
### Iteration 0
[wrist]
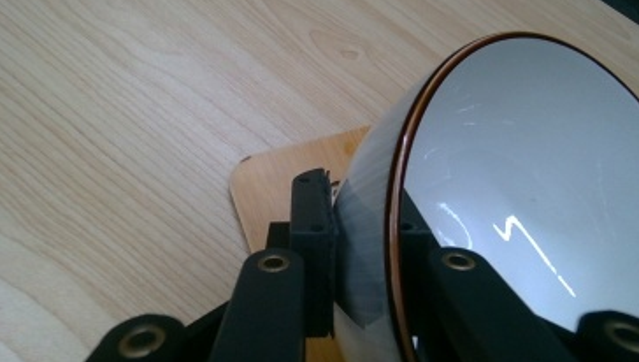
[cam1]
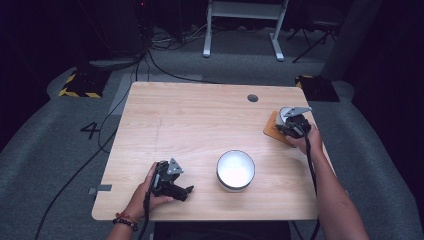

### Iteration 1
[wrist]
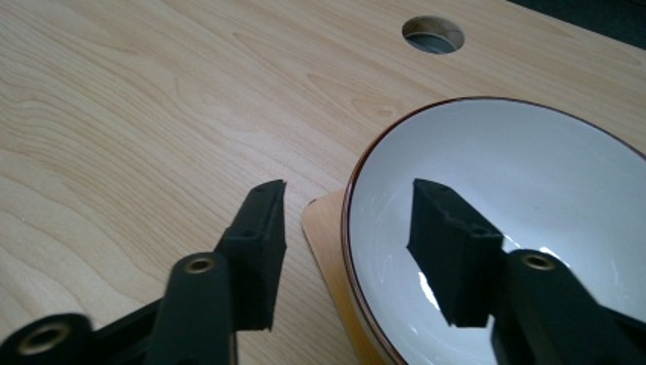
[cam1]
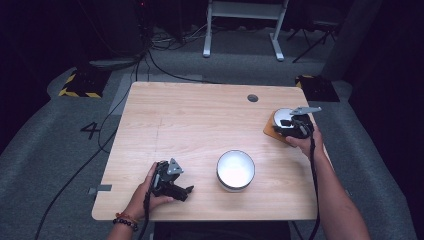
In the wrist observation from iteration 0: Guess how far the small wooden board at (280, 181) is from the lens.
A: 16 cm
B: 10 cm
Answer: A
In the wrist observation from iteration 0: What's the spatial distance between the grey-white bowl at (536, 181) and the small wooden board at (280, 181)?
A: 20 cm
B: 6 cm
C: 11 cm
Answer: C
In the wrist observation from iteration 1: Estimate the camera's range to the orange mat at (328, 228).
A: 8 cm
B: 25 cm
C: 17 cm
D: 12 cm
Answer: C
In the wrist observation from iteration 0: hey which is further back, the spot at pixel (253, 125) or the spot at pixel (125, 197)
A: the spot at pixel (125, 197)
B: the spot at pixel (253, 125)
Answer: B
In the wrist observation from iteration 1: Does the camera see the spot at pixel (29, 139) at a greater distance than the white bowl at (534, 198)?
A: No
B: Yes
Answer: B
